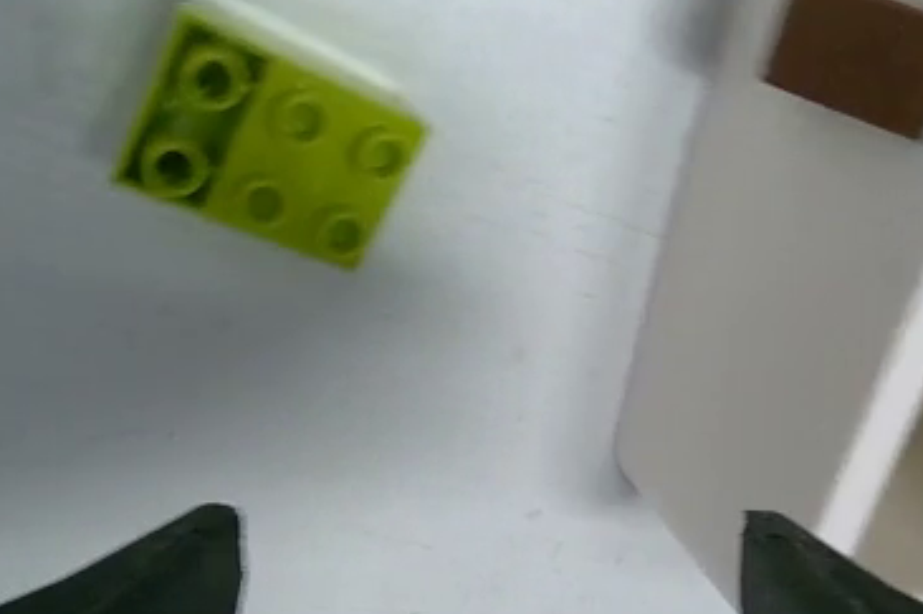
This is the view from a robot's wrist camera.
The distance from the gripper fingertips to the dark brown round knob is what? 0.105 m.
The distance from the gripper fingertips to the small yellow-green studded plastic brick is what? 0.074 m.
